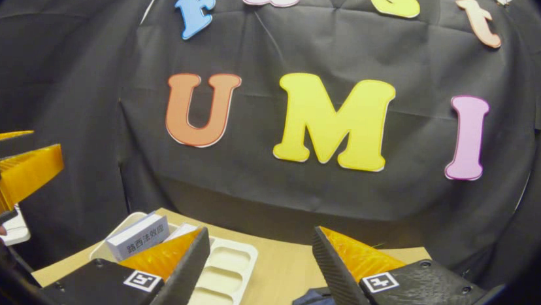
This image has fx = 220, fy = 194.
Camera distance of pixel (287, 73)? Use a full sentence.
Seen from the camera, pixel (287, 73) lies at a depth of 62.8 centimeters.
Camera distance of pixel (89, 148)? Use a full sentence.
Seen from the camera, pixel (89, 148) lies at a depth of 75.0 centimeters.
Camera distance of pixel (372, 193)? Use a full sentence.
Seen from the camera, pixel (372, 193) lies at a depth of 58.6 centimeters.
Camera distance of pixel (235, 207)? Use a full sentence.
Seen from the camera, pixel (235, 207) lies at a depth of 73.7 centimeters.
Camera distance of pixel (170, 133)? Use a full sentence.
Seen from the camera, pixel (170, 133) lies at a depth of 79.2 centimeters.
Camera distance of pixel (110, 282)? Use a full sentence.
Seen from the camera, pixel (110, 282) lies at a depth of 5.0 centimeters.
